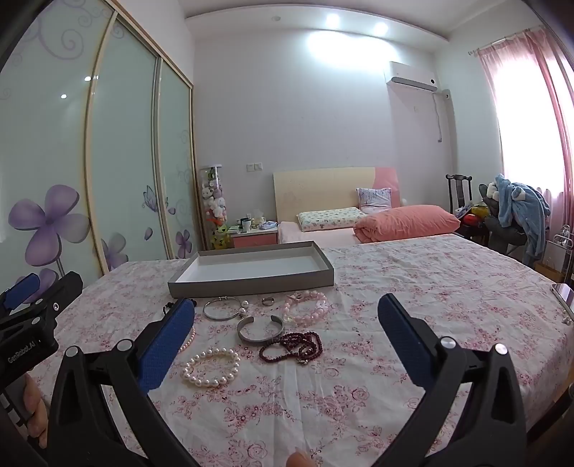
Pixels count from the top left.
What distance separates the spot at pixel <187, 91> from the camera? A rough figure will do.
About 196 cm
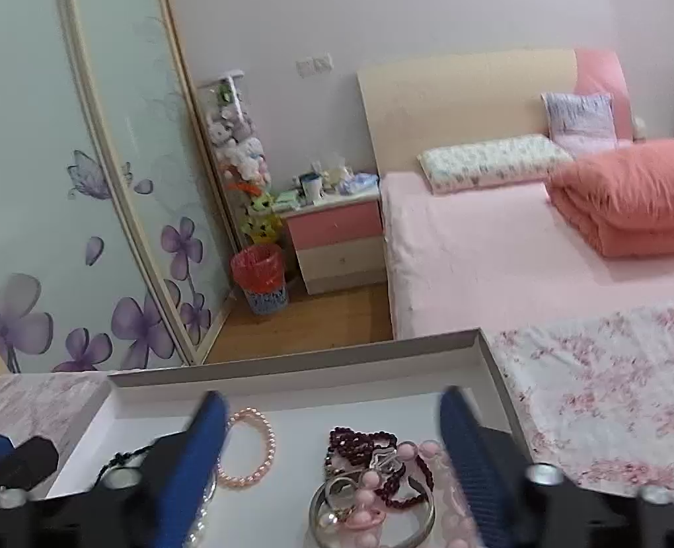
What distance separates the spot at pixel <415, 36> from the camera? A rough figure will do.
About 176 cm
